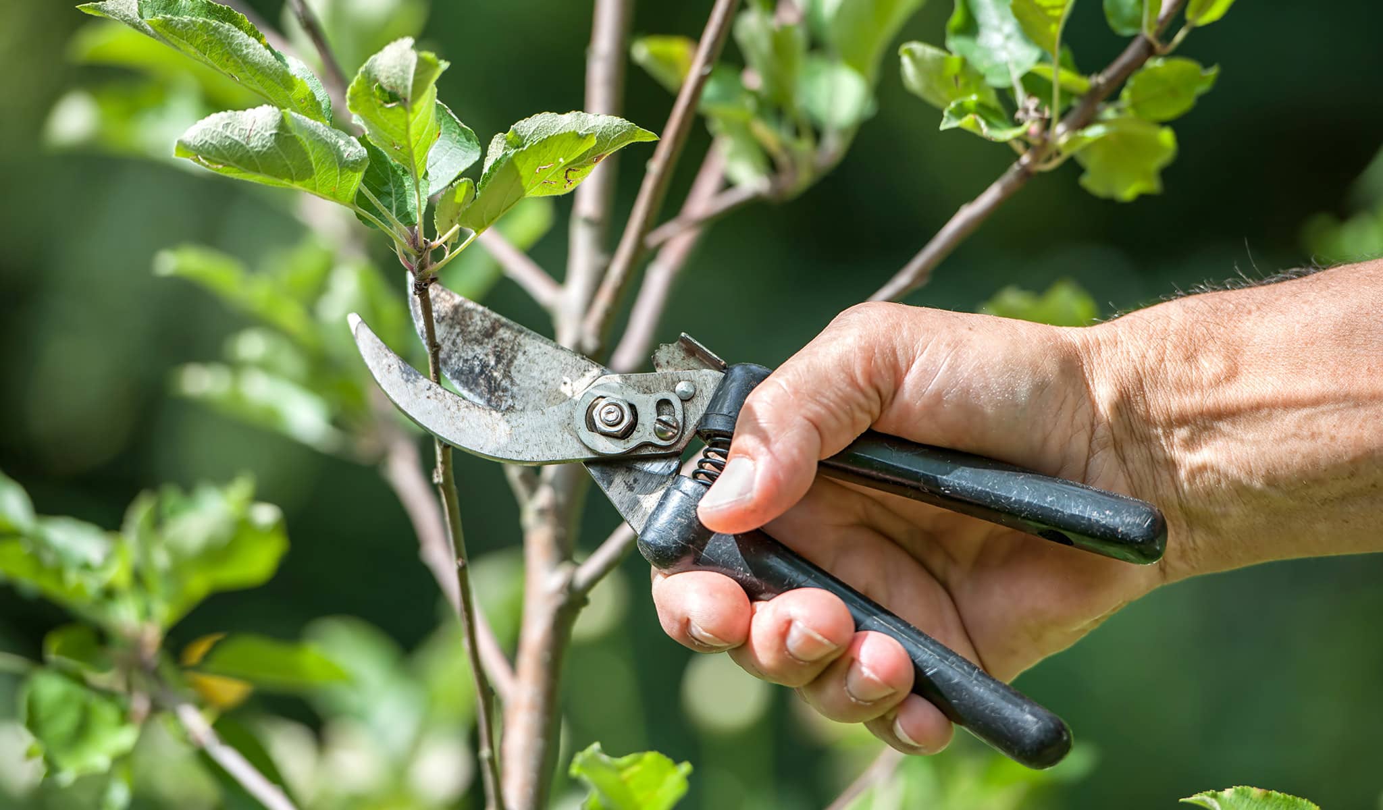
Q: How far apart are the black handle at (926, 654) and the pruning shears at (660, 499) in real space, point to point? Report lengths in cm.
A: 8.1 cm
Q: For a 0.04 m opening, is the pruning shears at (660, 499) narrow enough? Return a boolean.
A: False
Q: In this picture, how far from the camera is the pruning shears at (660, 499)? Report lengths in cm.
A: 41.1 cm
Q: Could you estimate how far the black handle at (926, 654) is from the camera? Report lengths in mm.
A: 381 mm
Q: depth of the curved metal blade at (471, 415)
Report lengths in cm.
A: 38.6 cm
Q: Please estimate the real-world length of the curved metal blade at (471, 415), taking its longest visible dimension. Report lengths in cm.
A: 6.5 cm
